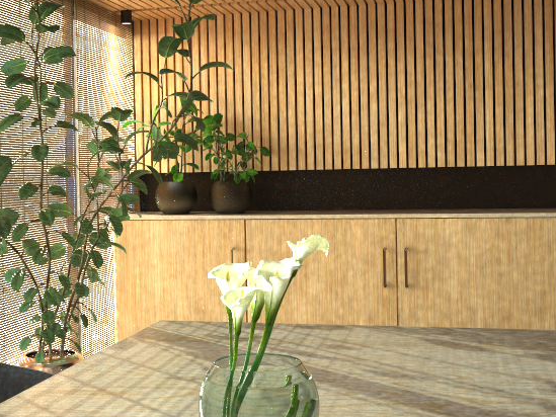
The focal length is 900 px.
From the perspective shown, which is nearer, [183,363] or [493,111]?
[183,363]

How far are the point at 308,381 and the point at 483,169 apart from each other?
606cm

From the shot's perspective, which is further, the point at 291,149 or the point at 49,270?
the point at 291,149

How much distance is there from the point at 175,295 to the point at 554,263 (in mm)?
3051

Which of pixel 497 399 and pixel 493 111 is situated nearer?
pixel 497 399

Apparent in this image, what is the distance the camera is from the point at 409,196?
804 cm

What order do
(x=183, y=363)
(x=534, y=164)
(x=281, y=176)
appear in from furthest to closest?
(x=281, y=176) > (x=534, y=164) > (x=183, y=363)

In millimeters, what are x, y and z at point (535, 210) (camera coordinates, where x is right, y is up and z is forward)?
(2098, -9, 7550)

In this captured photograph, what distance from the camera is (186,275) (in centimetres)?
762

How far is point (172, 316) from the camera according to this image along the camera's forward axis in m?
7.66

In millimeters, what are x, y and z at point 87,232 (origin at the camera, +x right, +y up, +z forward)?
(-1204, -151, 5616)

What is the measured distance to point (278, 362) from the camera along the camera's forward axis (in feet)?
7.54

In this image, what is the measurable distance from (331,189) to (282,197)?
1.51ft

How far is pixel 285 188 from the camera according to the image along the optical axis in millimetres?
8248

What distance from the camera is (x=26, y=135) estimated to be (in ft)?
20.1

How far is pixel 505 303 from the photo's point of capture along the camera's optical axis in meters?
7.15

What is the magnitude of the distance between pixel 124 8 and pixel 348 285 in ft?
9.92

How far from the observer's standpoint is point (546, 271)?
708 cm

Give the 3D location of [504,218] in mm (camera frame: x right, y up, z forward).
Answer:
(1749, -72, 7120)

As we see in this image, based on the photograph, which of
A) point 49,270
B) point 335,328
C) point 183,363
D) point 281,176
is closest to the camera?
point 183,363

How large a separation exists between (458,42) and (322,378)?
206 inches

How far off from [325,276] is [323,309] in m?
0.27

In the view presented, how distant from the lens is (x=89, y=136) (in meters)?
7.23
